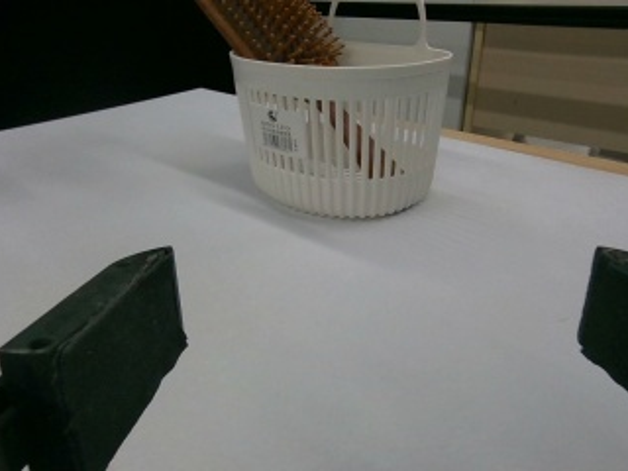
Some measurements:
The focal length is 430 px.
What distance separates pixel (128, 157) from pixel (438, 383)?
(A) 6.7in
(B) 14.3in
Answer: (B)
Looking at this photo, is pixel (152, 83) or pixel (271, 205) farther from where the picture was taken?
(A) pixel (152, 83)
(B) pixel (271, 205)
Answer: (A)
In this photo, does pixel (389, 224) lie less than 28in from the point the shot was taken from?
(A) No
(B) Yes
Answer: (B)
